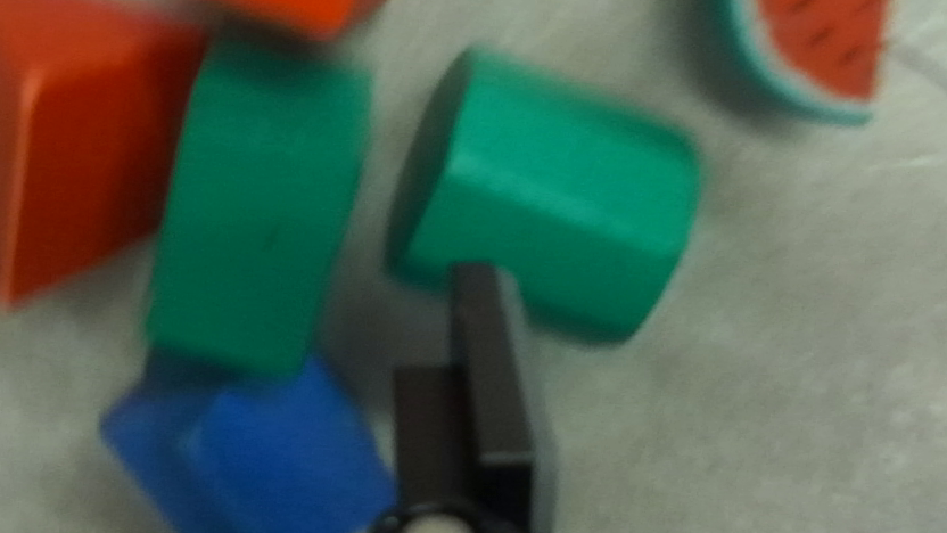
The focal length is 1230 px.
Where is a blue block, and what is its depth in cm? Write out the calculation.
Pixel: (286, 458)
Endpoints: (227, 519), (361, 416)
Apparent span = √((361 − 227)² + (519 − 416)²) = 169 px
True span ≈ 3.0 cm
Depth = focal length × true span / apparent span = 1230 × 3.0 / 169 = 21.8 cm
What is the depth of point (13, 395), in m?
0.252
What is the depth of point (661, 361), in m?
0.243
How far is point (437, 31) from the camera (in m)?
0.208
